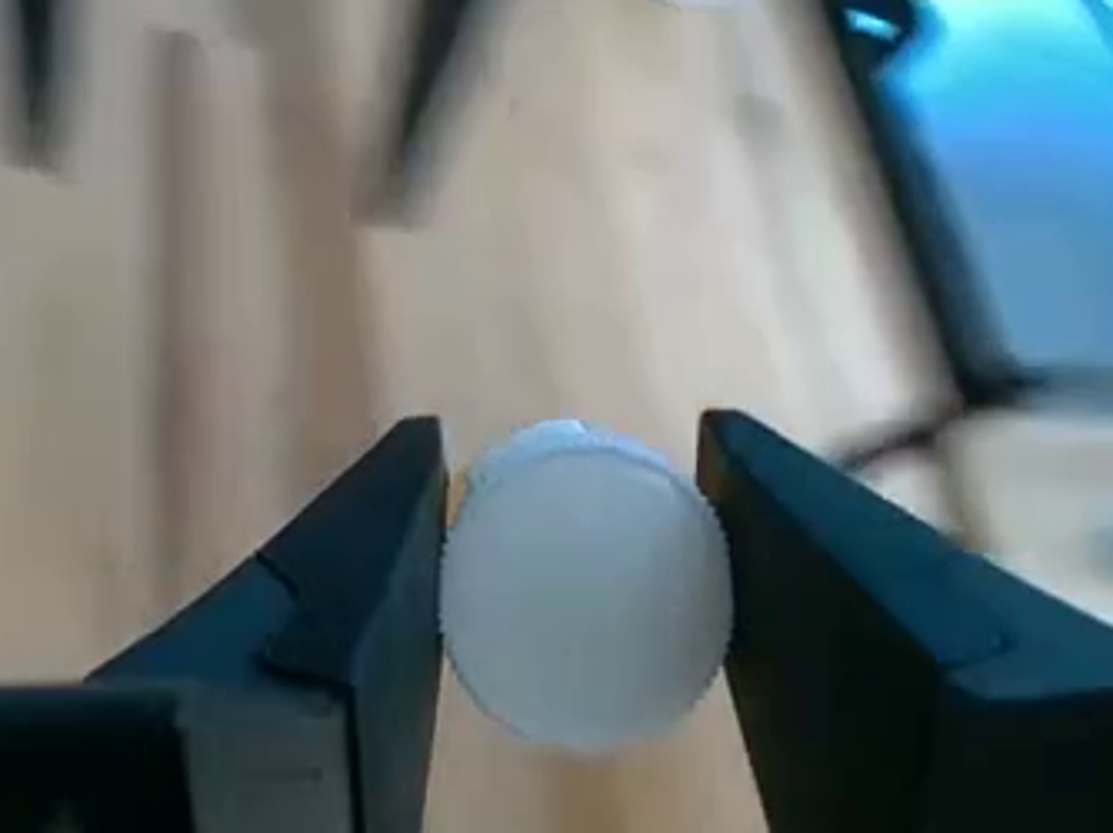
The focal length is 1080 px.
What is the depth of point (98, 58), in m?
0.423
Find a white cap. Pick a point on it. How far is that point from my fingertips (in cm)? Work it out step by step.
Where the fingertips would meet: at (582, 460), depth ≈ 10.9 cm
White cap: at (584, 561), depth ≈ 8.9 cm
Forward = object depth - fingertip depth = 8.9 - 10.9 = -2.0 cm
Right of the fingertips ≈ -0.2 cm
Down from the fingertips ≈ 0.5 cm
Straight-line distance = √(forward² + right² + down²) = √((-2.0)² + (-0.2)² + 0.5²) = 2.1 cm
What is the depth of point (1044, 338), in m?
2.194
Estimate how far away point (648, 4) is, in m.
0.604
